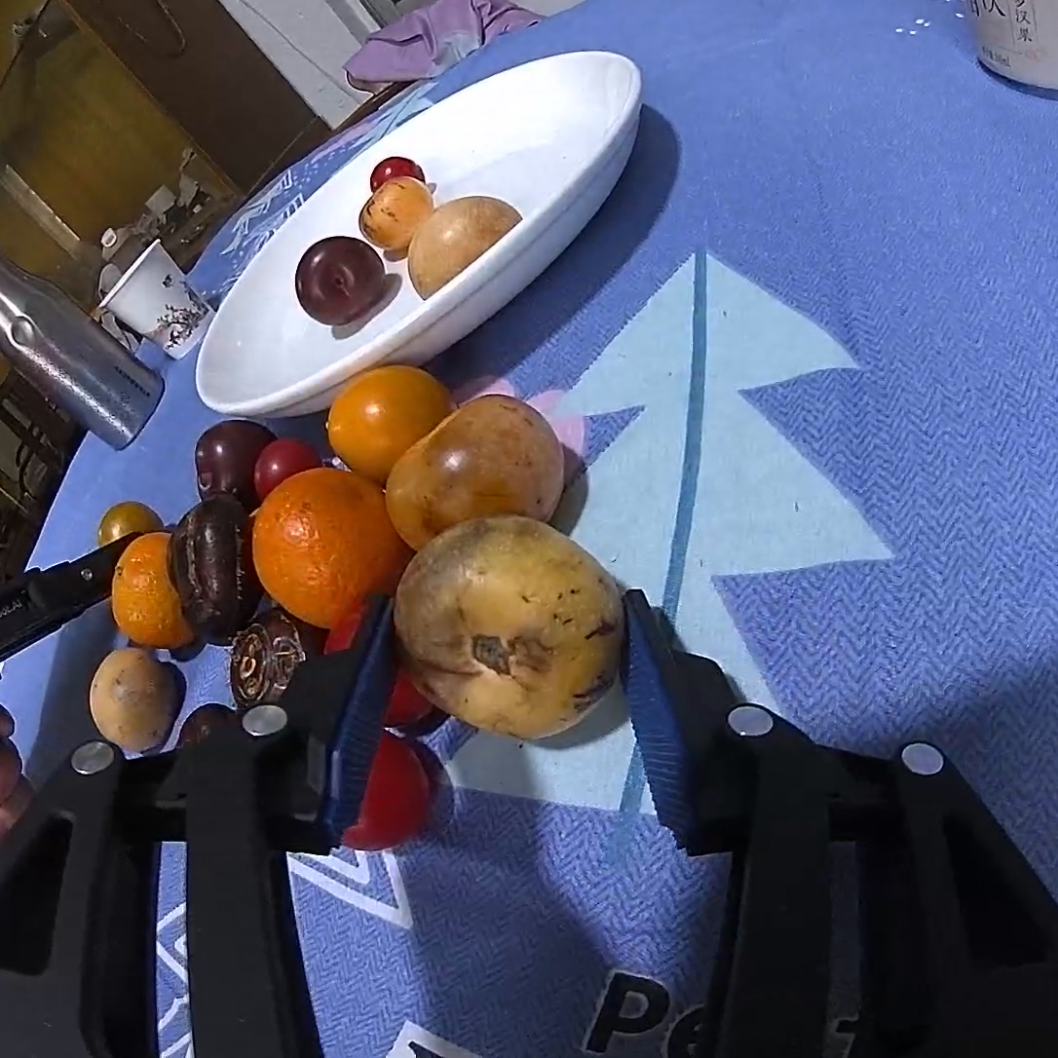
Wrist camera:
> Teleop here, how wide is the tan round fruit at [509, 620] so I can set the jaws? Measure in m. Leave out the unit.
0.042
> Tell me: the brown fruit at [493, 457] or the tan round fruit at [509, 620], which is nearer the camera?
tan round fruit
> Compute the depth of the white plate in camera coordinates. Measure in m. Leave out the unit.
0.277
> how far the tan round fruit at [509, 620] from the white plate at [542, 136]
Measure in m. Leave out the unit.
0.262
